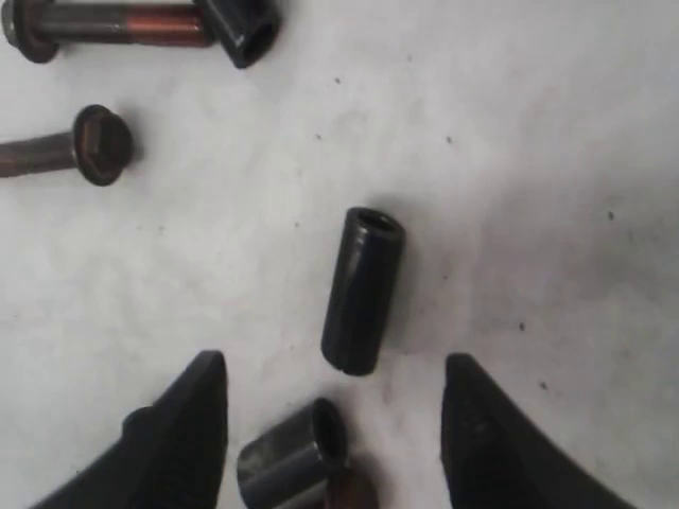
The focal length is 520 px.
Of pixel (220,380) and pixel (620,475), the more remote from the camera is pixel (620,475).
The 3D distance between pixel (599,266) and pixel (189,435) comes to 101 millimeters.
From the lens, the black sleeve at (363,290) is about 134 millimeters away.
